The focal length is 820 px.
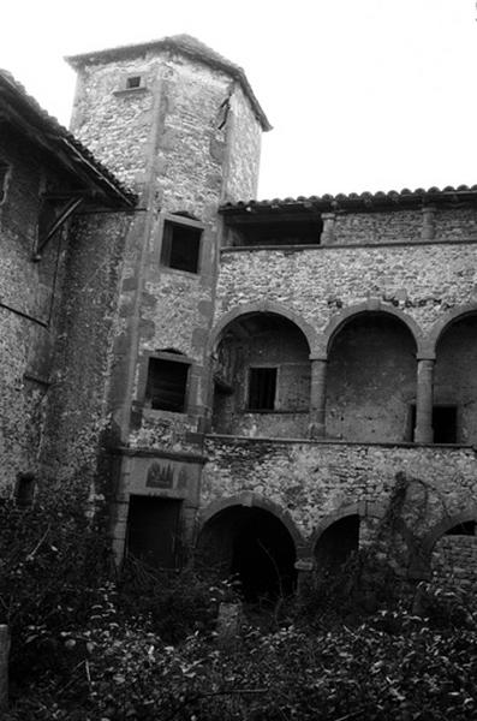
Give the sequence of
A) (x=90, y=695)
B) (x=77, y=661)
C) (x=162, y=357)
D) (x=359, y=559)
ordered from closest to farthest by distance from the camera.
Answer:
1. (x=90, y=695)
2. (x=77, y=661)
3. (x=359, y=559)
4. (x=162, y=357)

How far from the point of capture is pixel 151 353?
16.4 m

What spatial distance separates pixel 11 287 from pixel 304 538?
7.16 meters

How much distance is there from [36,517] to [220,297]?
19.7 feet

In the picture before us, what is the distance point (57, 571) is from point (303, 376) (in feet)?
27.0

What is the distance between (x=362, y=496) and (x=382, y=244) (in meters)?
5.08

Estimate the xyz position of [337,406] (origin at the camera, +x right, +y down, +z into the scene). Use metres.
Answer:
(2.13, 1.00, 17.66)

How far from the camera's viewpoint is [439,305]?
15961mm

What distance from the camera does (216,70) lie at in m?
18.5

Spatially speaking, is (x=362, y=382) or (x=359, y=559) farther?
(x=362, y=382)

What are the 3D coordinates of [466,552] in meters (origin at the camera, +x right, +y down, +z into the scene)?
(3.63, 3.05, 13.00)

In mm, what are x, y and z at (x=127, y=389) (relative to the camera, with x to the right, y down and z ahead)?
(-2154, 574, 15938)

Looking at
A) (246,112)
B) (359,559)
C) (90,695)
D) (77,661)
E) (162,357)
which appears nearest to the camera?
(90,695)

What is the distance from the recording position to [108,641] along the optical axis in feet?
26.9

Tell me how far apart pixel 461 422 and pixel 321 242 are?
4743 mm

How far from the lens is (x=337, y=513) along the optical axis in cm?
1525

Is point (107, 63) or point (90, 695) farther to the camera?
point (107, 63)

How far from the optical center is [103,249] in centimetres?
1688

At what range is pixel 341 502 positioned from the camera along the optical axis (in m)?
15.3

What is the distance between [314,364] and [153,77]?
23.8ft

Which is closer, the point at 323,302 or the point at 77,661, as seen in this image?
the point at 77,661

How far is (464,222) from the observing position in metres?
16.6

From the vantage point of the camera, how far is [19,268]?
1524 cm
